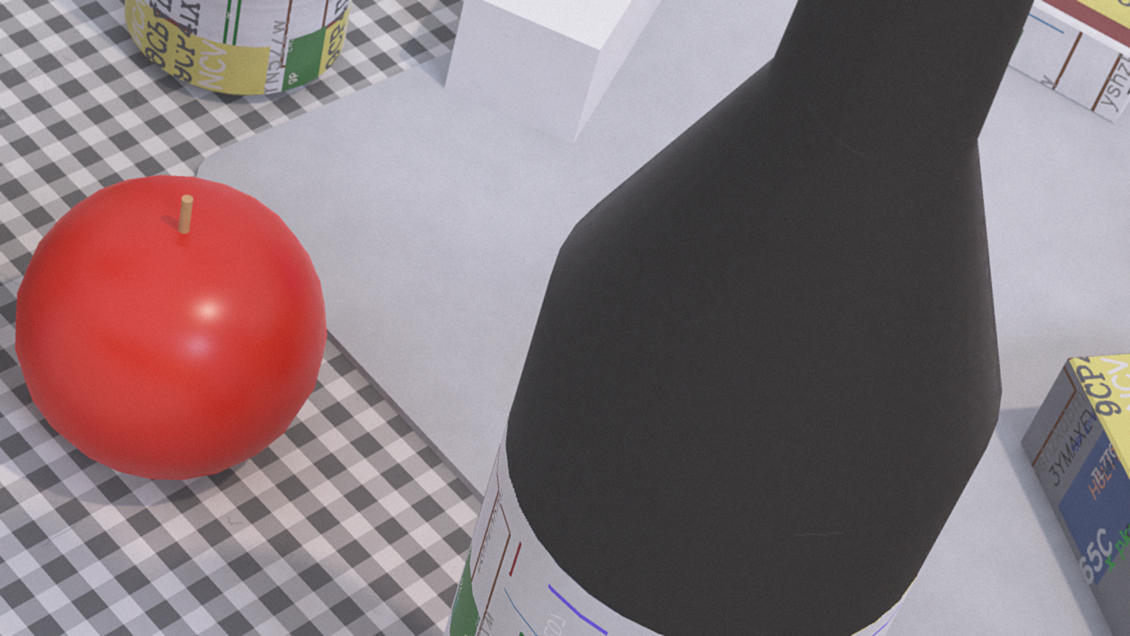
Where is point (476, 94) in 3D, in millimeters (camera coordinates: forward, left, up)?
(662, 26, 65)

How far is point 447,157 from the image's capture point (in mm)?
647

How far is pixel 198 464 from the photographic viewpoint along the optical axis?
52.9cm

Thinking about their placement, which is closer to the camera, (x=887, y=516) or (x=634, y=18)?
(x=887, y=516)

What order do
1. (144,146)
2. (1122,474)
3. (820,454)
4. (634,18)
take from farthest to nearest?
(634,18), (144,146), (1122,474), (820,454)

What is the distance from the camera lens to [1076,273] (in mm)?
668

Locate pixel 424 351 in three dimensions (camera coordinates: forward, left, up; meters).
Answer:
(0.597, 0.037, -0.009)

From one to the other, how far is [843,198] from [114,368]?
0.235 meters

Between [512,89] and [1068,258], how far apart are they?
171mm

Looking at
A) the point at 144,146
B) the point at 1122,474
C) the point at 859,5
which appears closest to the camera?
the point at 859,5

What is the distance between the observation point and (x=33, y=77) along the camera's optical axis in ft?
2.093

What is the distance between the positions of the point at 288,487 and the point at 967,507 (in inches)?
7.00

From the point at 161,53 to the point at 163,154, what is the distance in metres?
0.031

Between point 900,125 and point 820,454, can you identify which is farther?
point 820,454

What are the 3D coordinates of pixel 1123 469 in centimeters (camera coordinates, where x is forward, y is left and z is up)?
(57.0, -13.9, -3.8)

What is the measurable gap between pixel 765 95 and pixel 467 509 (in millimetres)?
257

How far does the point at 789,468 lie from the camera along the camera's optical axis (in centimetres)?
34.1

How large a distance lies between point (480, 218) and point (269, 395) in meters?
0.126

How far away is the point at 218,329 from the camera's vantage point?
0.512m

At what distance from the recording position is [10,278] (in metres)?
0.588

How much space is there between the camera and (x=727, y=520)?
0.347m

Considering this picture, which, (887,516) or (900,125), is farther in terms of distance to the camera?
(887,516)

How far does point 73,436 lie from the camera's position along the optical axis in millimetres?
527
